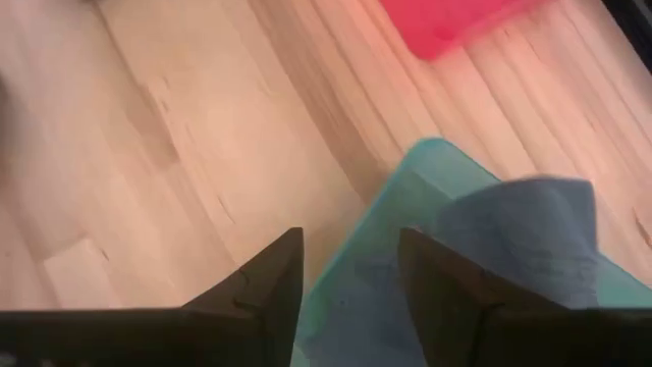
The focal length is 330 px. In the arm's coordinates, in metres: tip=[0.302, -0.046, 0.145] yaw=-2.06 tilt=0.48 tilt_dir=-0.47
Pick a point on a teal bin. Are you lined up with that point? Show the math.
Teal bin: pixel (375, 237)
Where the gripper would land: (339, 231)
Error right in the picture ≈ 0.020 m
Error up in the picture ≈ -0.002 m
Picture right, in the arm's axes = (cos(yaw), sin(yaw)) = (cos(-2.06), sin(-2.06)) = (-0.470, -0.883)
Picture up, in the arm's axes = (-sin(yaw), cos(yaw)) = (0.883, -0.470)
Move = error right × picture right + error up × picture up = 0.020 × (-0.470, -0.883) + (-0.002) × (0.883, -0.470) = (-0.011, -0.017) m
Goal = tip + move = (0.302, -0.046) + (-0.011, -0.017) = (0.291, -0.063) m
Distance to move = √((-0.011)² + (-0.017)²) = 0.02025 m
Lined up (within 0.02 m)? 0.02025 ≥ 0.02, so no
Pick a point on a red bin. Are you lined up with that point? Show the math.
Red bin: pixel (459, 20)
Where the gripper would land: (339, 231)
Error right in the picture ≈ 0.105 m
Error up in the picture ≈ 0.181 m
Picture right, in the arm's axes = (cos(yaw), sin(yaw)) = (cos(-2.06), sin(-2.06)) = (-0.470, -0.883)
Picture up, in the arm's axes = (-sin(yaw), cos(yaw)) = (0.883, -0.470)
Move = error right × picture right + error up × picture up = 0.105 × (-0.470, -0.883) + 0.181 × (0.883, -0.470) = (0.110, -0.178) m
Goal = tip + move = (0.302, -0.046) + (0.110, -0.178) = (0.412, -0.224) m
Distance to move = √(0.110² + (-0.178)²) = 0.209 m
Lined up (within 0.02 m)? 0.209 ≥ 0.02, so no
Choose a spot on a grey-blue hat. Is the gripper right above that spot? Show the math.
Grey-blue hat: pixel (525, 229)
Where the gripper would land: (339, 231)
Error right in the picture ≈ 0.090 m
Error up in the picture ≈ 0.003 m
Picture right, in the arm's axes = (cos(yaw), sin(yaw)) = (cos(-2.06), sin(-2.06)) = (-0.470, -0.883)
Picture up, in the arm's axes = (-sin(yaw), cos(yaw)) = (0.883, -0.470)
Move = error right × picture right + error up × picture up = 0.090 × (-0.470, -0.883) + 0.003 × (0.883, -0.470) = (-0.040, -0.081) m
Goal = tip + move = (0.302, -0.046) + (-0.040, -0.081) = (0.262, -0.127) m
Distance to move = √((-0.040)² + (-0.081)²) = 0.090 m
Lined up (within 0.02 m)? 0.090 ≥ 0.02, so no
